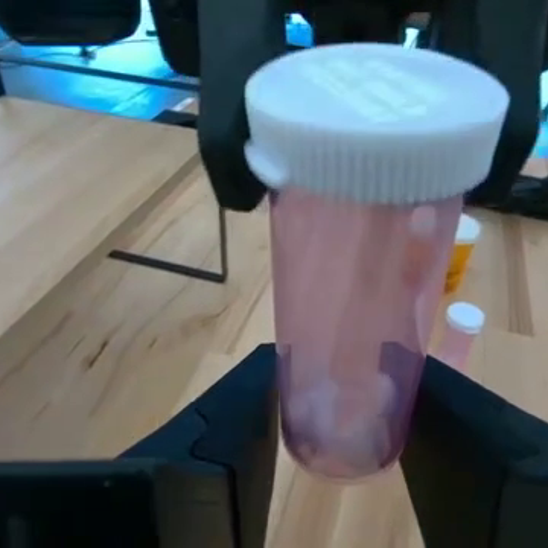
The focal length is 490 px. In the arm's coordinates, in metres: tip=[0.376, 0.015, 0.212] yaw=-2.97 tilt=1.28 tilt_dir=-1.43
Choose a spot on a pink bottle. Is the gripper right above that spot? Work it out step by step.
Pink bottle: at (376, 114)
Going straight down, the gripper lands at: (298, 532)
Error right in the image ~ -0.005 m (as if seen from straight overhead; perspective puts the point's pixel right of the landing spot)
Error up in the image ~ -0.024 m (as if seen from straight overhead; perspective puts the point's pixel above the landing spot)
Image right, in the arm's axes = (cos(yaw), sin(yaw)) = (cos(-2.97), sin(-2.97)) = (-0.985, -0.171)
Image up, in the arm's axes = (-sin(yaw), cos(yaw)) = (0.171, -0.985)
Move = error right * image right + error up * image up = -0.005 * (-0.985, -0.171) + (-0.024) * (0.171, -0.985) = (0.001, 0.024) m
Target = tip + move = (0.376, 0.015) + (0.001, 0.024) = (0.377, 0.039) m
Distance to move = sqrt(0.001**2 + 0.024**2) = 0.024 m
Lined up (within 0.02 m)? 0.024 >= 0.02, so no
